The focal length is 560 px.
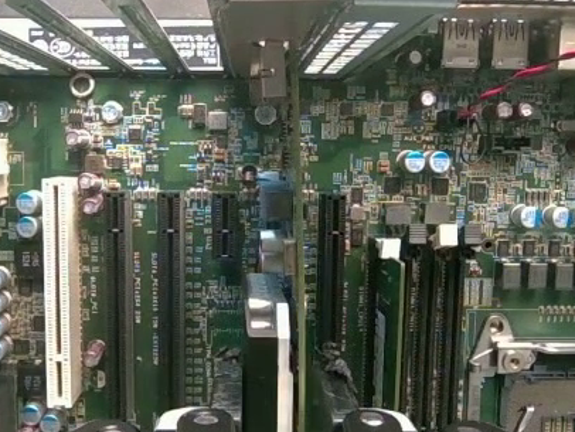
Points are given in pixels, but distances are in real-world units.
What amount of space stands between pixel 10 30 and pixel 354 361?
168 millimetres

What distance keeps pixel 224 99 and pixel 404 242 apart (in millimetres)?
86

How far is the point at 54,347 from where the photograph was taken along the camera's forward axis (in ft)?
0.67

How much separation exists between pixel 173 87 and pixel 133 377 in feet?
0.38

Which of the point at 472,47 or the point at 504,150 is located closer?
the point at 472,47

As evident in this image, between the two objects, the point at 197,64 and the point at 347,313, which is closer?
the point at 197,64

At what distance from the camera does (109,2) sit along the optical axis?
0.347 feet

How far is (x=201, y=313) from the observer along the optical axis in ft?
0.72

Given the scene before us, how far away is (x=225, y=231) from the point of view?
0.697 ft

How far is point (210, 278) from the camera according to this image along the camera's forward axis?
21.8 centimetres

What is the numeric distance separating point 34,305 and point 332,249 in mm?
118

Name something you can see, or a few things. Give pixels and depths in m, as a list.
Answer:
- gpu (269, 380): 0.122 m
- green motherboard (395, 180): 0.219 m

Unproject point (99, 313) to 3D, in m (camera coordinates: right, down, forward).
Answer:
(-0.074, 0.038, 0.215)

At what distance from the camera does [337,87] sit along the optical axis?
0.21 meters

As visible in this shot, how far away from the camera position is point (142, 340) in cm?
21.8

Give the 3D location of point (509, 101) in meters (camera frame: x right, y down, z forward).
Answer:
(0.083, -0.043, 0.213)

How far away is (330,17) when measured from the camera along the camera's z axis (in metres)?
0.12

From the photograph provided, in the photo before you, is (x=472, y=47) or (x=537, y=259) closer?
(x=472, y=47)
